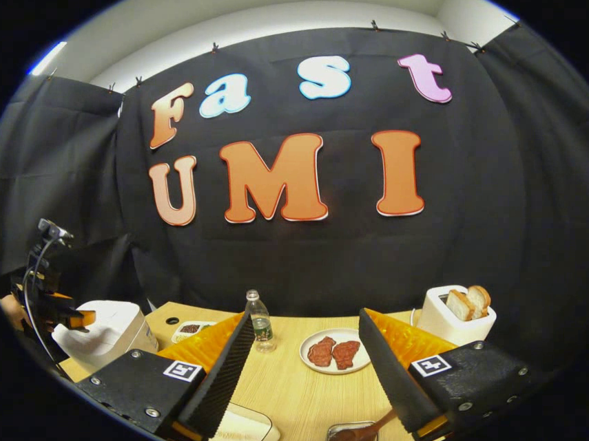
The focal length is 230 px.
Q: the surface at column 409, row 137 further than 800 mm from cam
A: nope
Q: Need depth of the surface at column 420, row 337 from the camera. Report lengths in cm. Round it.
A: approx. 9 cm
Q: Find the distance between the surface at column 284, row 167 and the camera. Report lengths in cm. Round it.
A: approx. 71 cm
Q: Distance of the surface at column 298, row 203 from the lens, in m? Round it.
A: approx. 0.72 m
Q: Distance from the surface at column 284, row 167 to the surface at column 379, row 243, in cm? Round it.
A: approx. 42 cm
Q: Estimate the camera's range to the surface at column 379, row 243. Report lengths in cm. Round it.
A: approx. 68 cm
